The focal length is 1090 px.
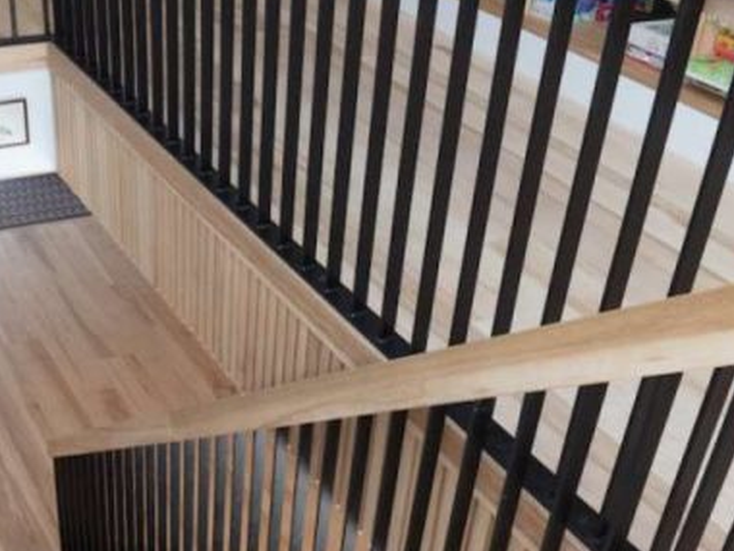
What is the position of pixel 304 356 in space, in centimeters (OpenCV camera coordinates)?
(-16, 20, 269)

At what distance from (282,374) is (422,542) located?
0.75m

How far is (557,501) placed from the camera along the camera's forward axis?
68.2 inches

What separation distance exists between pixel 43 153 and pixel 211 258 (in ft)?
4.70

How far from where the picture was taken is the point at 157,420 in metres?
2.74

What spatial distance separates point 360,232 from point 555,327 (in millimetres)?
1090

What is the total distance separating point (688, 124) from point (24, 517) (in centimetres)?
366

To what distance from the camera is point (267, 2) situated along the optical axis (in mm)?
2450

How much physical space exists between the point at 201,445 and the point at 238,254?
0.54m

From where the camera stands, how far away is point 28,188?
8.33 meters

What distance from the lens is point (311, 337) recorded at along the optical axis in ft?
8.63

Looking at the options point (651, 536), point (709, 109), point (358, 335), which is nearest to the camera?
point (651, 536)

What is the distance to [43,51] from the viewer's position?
13.3 ft

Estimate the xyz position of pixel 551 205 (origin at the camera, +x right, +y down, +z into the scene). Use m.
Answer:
(0.47, -0.18, 2.97)

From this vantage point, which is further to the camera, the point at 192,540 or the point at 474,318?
the point at 192,540

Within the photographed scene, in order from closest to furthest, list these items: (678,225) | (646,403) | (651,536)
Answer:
(646,403) → (651,536) → (678,225)

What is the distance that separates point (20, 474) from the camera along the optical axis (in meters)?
5.56

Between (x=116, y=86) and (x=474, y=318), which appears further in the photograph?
(x=116, y=86)

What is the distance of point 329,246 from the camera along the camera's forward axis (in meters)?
2.53

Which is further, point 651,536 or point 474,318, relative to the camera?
point 474,318

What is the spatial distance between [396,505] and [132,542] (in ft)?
4.91

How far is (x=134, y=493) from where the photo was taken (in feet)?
11.1

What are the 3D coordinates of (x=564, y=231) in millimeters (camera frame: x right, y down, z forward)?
(292, -66, 1704)
